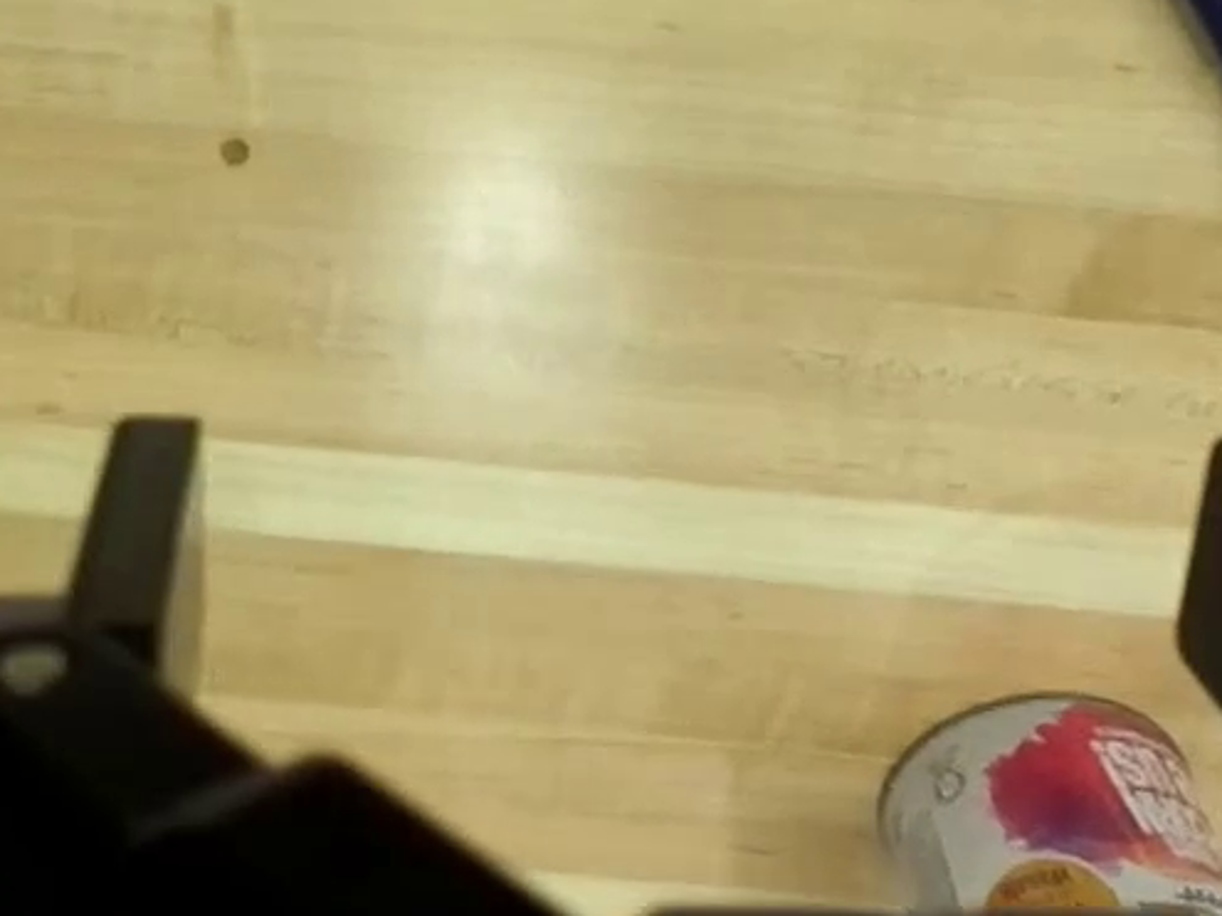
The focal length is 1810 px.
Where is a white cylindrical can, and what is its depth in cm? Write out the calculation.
Pixel: (1047, 811)
Opposite edges: (877, 795), (1207, 817)
Apparent size = √((1207 − 877)² + (817 − 795)²) = 331 px
Actual size ≈ 7.4 cm
Depth = focal length × actual size / apparent size = 1810 × 7.4 / 331 = 40.5 cm
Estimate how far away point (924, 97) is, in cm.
35.4
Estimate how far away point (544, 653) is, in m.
0.433
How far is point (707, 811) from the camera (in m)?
0.460
